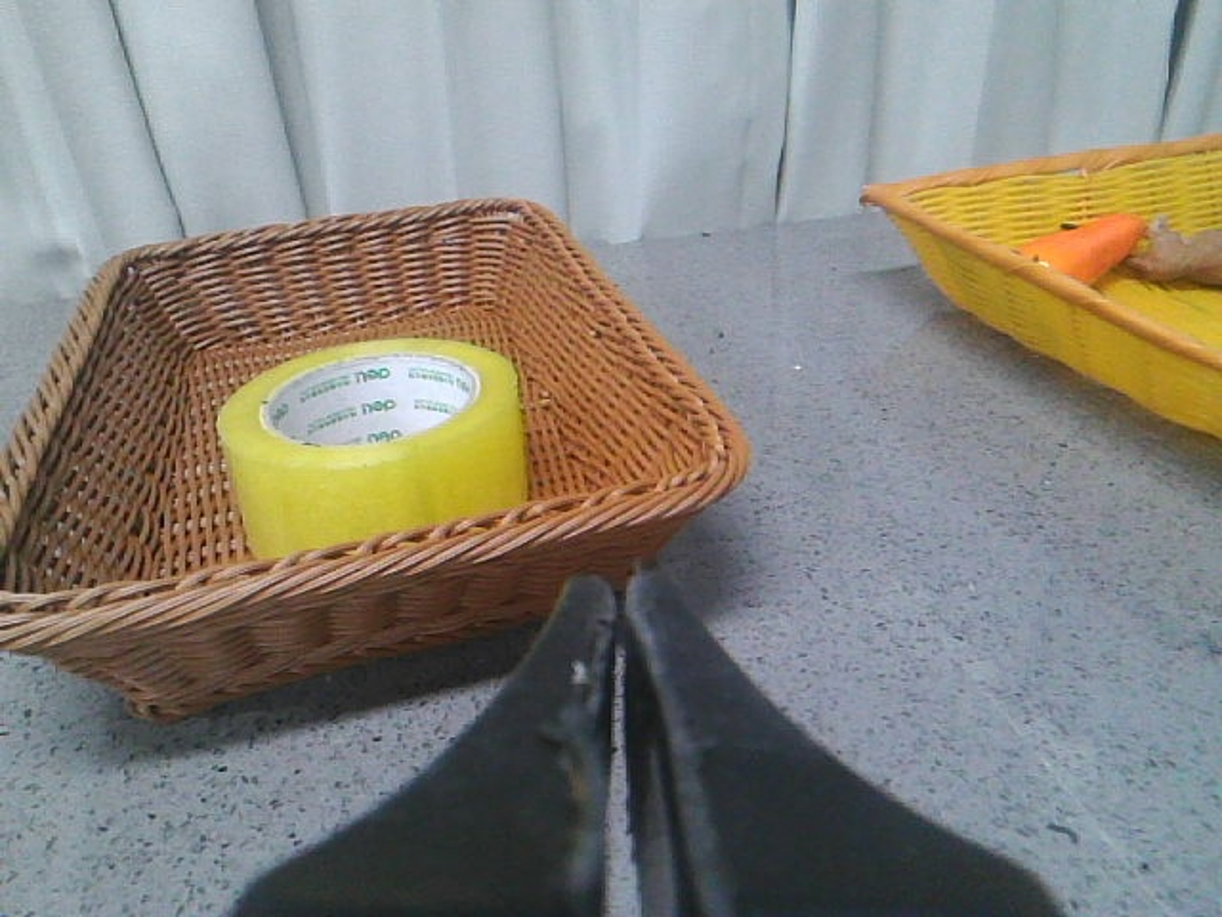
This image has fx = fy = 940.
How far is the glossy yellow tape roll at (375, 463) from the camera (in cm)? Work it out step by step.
Actual span ≈ 10.3 cm
Edge pixels: (228, 468), (519, 407)
Span in the image = √((519 - 228)² + (468 - 407)²) = 297 px
Depth = focal length × actual span / span in the image = 940 × 10.3 / 297 = 32.6 cm
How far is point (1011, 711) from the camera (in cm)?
29.3
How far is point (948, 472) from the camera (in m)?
0.412
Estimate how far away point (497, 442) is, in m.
0.336
